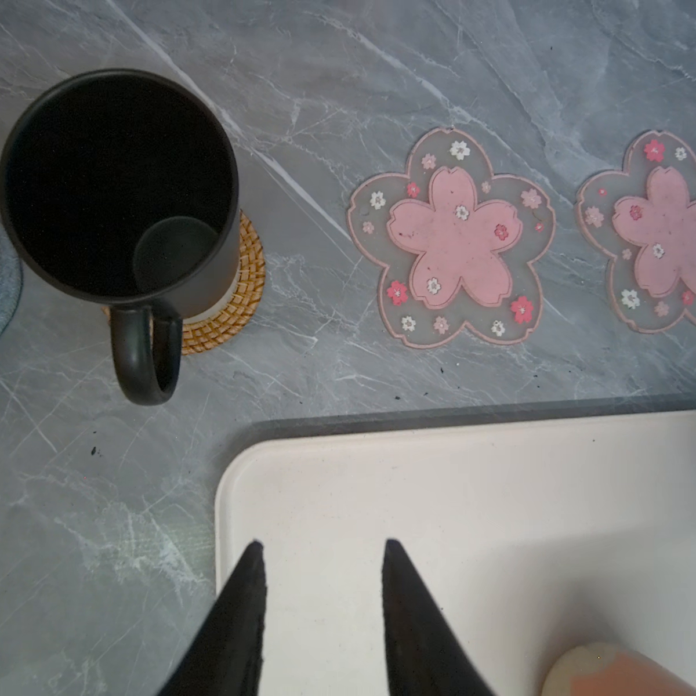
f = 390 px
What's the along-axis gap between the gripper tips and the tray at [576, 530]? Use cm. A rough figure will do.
12
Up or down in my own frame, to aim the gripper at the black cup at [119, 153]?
up
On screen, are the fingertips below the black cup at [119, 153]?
yes
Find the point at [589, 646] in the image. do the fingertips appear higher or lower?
higher
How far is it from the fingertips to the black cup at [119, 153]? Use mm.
196
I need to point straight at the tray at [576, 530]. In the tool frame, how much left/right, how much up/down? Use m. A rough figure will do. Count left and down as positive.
-0.17, 0.14
